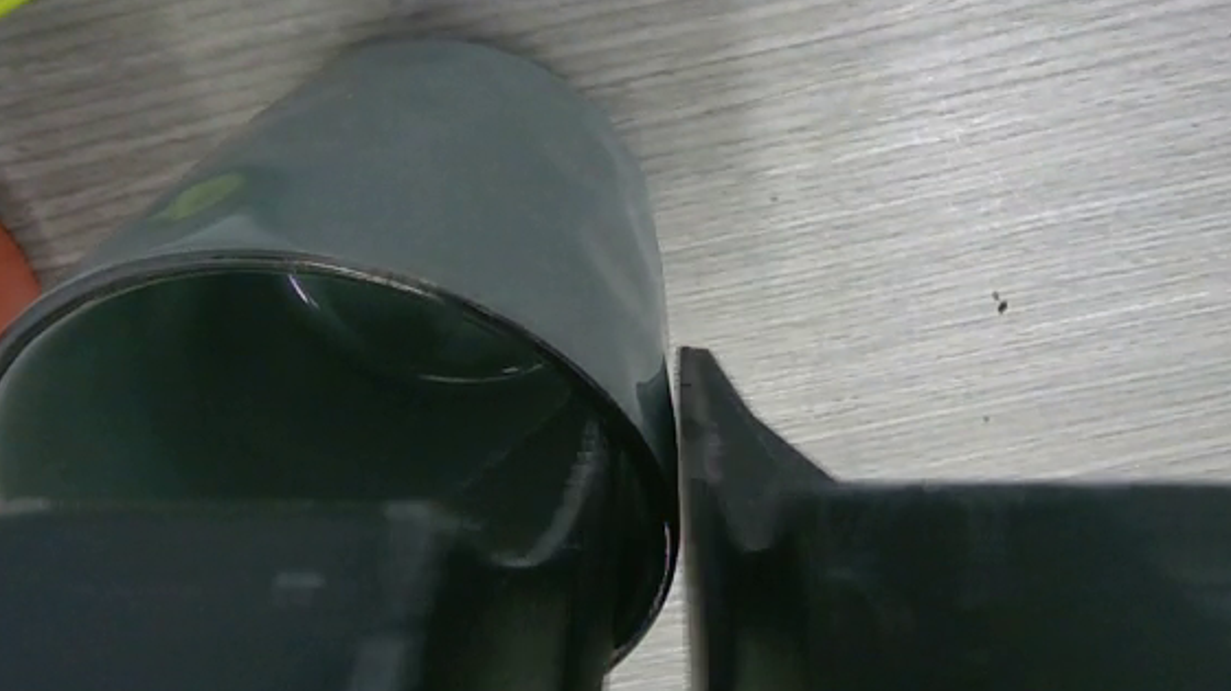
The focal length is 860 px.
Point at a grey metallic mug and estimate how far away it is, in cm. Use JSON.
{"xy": [266, 325], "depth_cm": 15.7}
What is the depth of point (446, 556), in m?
0.039
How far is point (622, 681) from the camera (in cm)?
25.4
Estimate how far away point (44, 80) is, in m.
0.171
